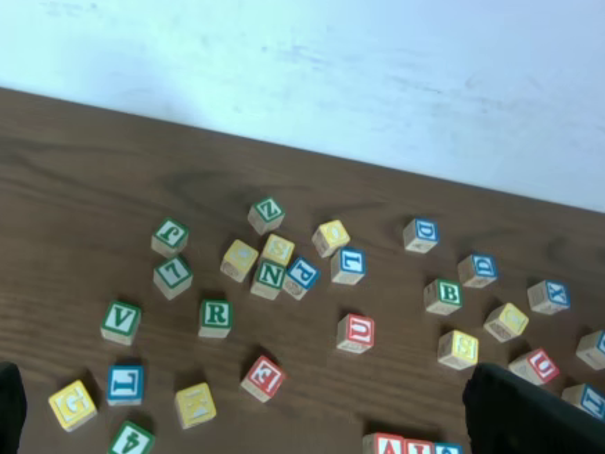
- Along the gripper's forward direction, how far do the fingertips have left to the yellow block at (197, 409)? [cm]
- Approx. 22.2 cm.
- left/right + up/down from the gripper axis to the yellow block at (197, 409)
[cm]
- 4.0 cm left, 25.2 cm down.
